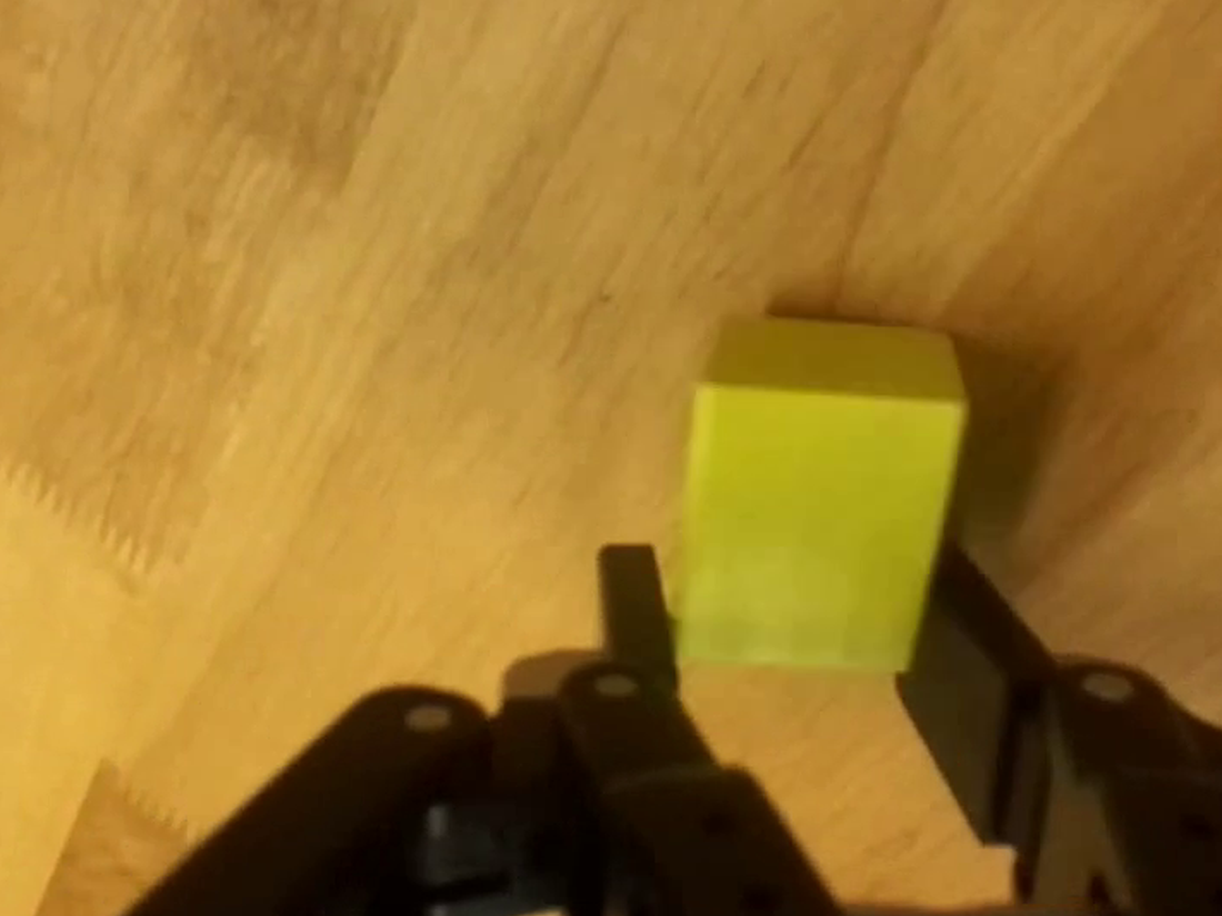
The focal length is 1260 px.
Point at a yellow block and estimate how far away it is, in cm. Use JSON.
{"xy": [830, 397], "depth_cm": 13.3}
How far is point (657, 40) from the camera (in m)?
0.155
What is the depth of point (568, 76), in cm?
16.0
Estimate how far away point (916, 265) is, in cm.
15.5
